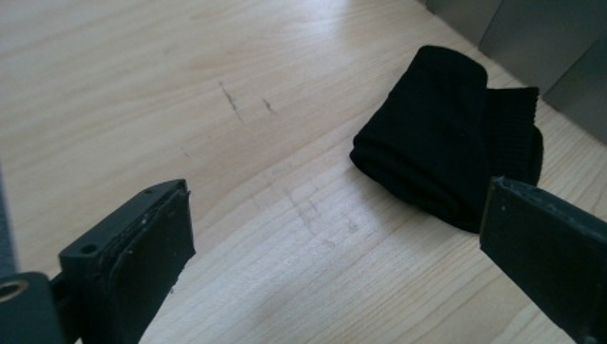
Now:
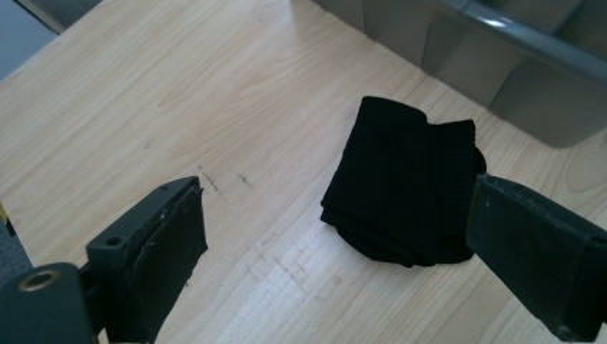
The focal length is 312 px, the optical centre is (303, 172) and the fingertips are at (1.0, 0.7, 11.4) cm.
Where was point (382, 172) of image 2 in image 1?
[433, 116]
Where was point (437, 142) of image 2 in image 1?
[494, 105]
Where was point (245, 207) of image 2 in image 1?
[263, 131]
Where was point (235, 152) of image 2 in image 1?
[264, 78]
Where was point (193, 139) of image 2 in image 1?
[221, 56]
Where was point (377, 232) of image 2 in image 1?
[419, 172]
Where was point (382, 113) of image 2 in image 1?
[442, 61]
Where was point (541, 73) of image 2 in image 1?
out of view
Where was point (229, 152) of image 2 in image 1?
[258, 77]
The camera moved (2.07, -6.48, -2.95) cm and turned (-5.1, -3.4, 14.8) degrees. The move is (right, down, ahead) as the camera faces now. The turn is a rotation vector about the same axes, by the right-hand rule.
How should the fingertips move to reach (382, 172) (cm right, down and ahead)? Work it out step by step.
Same point in image 1: (433, 116)
Lens distortion: small
With the camera's turn undone = (433, 116) rotated by (5.1, 3.4, -14.8) degrees = (435, 49)
Disparity in y = 49 - 172 = -123 px
Pixels from centre = 49 - 172 = -123 px
Depth = (focal length × move down - pixels from centre × move ahead) / disparity = (312 × (-6.48) - (-123) × (-2.95)) / (-123) = (-2021.76 - 362.85) / (-123) = -2384.61 / (-123) = 19.4 cm
Right of the camera = (x - centre x) × depth / focal length = (382 - 303) × 19.4 / 312 = 4.9 cm
Down from the camera = (y - centre y) × depth / focal length = (172 - 172) × 19.4 / 312 = 0.0 cm
From the fingertips = (right, down, depth) - fingertips = (4.9, 0.0, 19.4) - (1.0, 0.7, 11.4) = (3.9, -0.7, 8.0) cm
Between the fingers? no
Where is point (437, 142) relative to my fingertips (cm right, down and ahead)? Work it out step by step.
Same point in image 1: (494, 105)
Lens distortion: small
With the camera's turn undone = (494, 105) rotated by (5.1, 3.4, -14.8) degrees = (498, 19)
Disparity in y = 19 - 142 = -123 px
Pixels from centre = 19 - 172 = -153 px
Depth = (focal length × move down - pixels from centre × move ahead) / disparity = (312 × (-6.48) - (-153) × (-2.95)) / (-123) = (-2021.76 - 451.35) / (-123) = -2473.11 / (-123) = 20.1 cm
Right of the camera = (x - centre x) × depth / focal length = (437 - 303) × 20.1 / 312 = 8.6 cm
Down from the camera = (y - centre y) × depth / focal length = (142 - 172) × 20.1 / 312 = -1.9 cm
From the fingertips = (right, down, depth) - fingertips = (8.6, -1.9, 20.1) - (1.0, 0.7, 11.4) = (7.6, -2.6, 8.7) cm
Between the fingers? no
